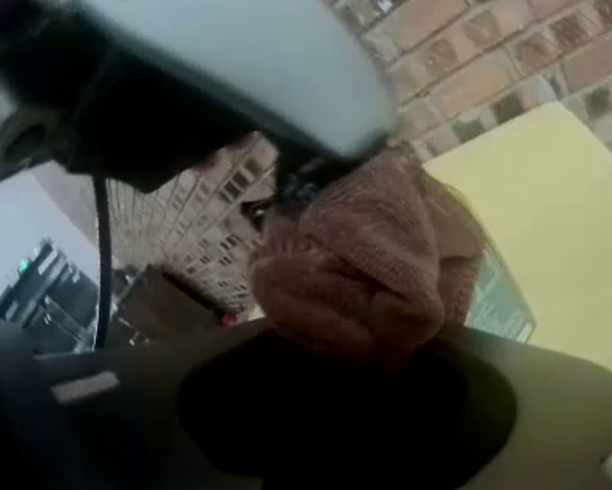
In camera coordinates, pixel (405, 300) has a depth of 6.5 cm.
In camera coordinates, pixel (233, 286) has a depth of 139.3 cm.
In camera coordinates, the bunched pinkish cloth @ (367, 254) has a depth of 6.8 cm.
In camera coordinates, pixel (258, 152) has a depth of 51.4 cm.
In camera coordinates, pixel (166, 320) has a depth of 157.3 cm.
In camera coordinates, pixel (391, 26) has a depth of 22.2 cm.
